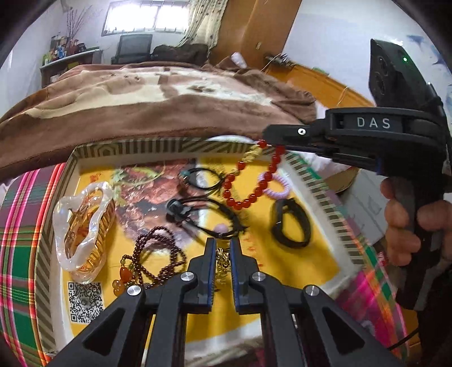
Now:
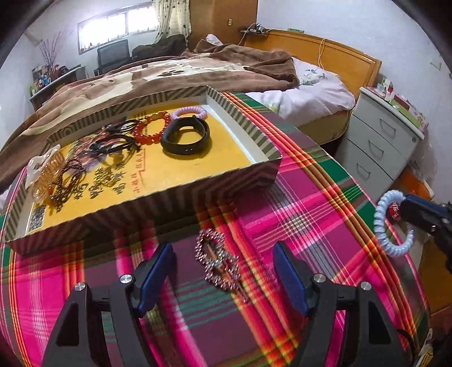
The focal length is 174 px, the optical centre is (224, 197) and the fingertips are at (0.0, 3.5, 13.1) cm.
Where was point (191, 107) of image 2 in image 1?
[274, 174]
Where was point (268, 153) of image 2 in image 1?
[354, 257]
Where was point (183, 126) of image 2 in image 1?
[283, 206]
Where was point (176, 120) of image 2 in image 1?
[281, 201]
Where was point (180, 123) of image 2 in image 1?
[283, 204]
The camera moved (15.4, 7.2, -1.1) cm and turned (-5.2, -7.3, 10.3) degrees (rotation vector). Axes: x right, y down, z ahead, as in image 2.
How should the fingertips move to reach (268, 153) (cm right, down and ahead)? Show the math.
Match in image 1: (354, 257)
Lens distortion: too large to triangulate
Estimated depth ≈ 16.0 cm
Right of the camera ≈ 4.3 cm
Down from the camera ≈ -4.3 cm
Offset = (right, down, depth) − fingertips = (4.3, -4.3, 16.0) − (0.0, 3.5, 13.1) = (4.3, -7.8, 2.9) cm
Between the fingers? no
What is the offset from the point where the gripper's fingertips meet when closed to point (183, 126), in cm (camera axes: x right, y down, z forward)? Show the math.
Match in image 1: (283, 206)
Lens distortion: small
Without the rotation = (283, 206) rotated by (5.2, 7.3, -10.3) degrees = (308, 177)
Disparity in x = 308 − 183 = 125 px
Pixels from centre = 308 − 224 = 84 px
Depth = (focal length × move right − pixels from centre × move ahead) / disparity = (174 × 15.4 − 84 × (-1.1)) / 125 = (2679.6 − (-92.4)) / 125 = 2772 / 125 = 22.2 cm
Right of the camera ≈ -5.6 cm
Down from the camera ≈ -10.0 cm
Offset = (right, down, depth) − fingertips = (-5.6, -10.0, 22.2) − (0.0, 3.5, 13.1) = (-5.6, -13.5, 9.1) cm
Between the fingers? no
